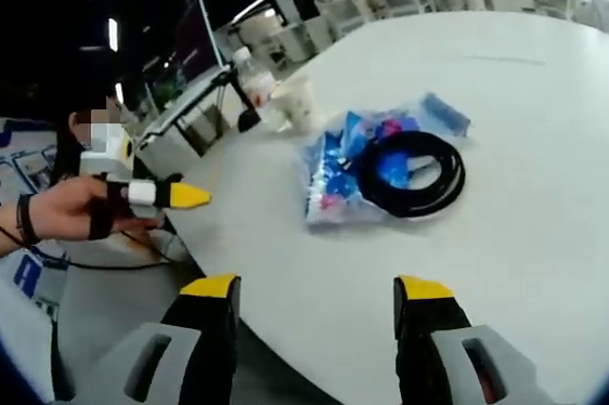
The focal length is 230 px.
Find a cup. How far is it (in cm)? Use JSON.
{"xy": [294, 94], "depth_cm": 34.1}
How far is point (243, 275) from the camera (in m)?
0.232
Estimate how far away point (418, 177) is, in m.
0.219
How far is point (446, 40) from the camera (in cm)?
45.4
